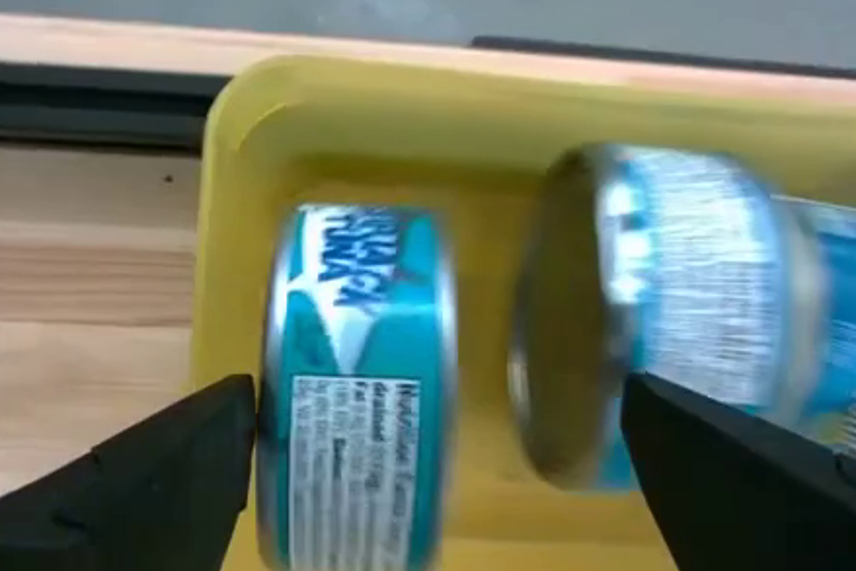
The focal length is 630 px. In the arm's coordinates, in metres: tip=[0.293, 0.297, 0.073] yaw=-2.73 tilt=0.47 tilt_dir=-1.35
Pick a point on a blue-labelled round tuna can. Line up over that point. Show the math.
Blue-labelled round tuna can: pixel (350, 394)
Where the gripper would land: (443, 396)
Error right in the picture ≈ -0.016 m
Error up in the picture ≈ 0.001 m
Picture right, in the arm's axes = (cos(yaw), sin(yaw)) = (cos(-2.73), sin(-2.73)) = (-0.916, -0.400)
Picture up, in the arm's axes = (-sin(yaw), cos(yaw)) = (0.400, -0.916)
Move = error right × picture right + error up × picture up = -0.016 × (-0.916, -0.400) + 0.001 × (0.400, -0.916) = (0.015, 0.005) m
Goal = tip + move = (0.293, 0.297) + (0.015, 0.005) = (0.308, 0.302) m
Length of the move = √(0.015² + 0.005²) = 0.016 m
Lined up already (within 0.02 m)? 0.016 < 0.02, so yes
